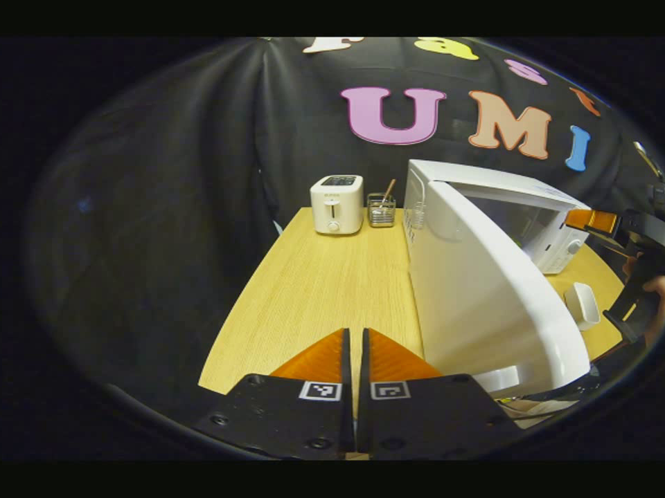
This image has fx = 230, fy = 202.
**In terms of distance to the camera, which is greater: the point at (318, 380) or the point at (236, 173)? Answer in a sentence.**
Between the point at (318, 380) and the point at (236, 173), the one lying at greater depth is the point at (236, 173).

**camera to the point at (237, 160) longer than camera to the point at (420, 307)? Answer yes or no.**
Yes.

**Compute the depth of the point at (352, 102) in camera coordinates. Answer in a sentence.**
The point at (352, 102) lies at roughly 21.5 inches from the camera.

**For this image, determine the depth of the point at (225, 263). Answer in a sentence.**
Measured from the camera, the point at (225, 263) is 24.4 inches away.

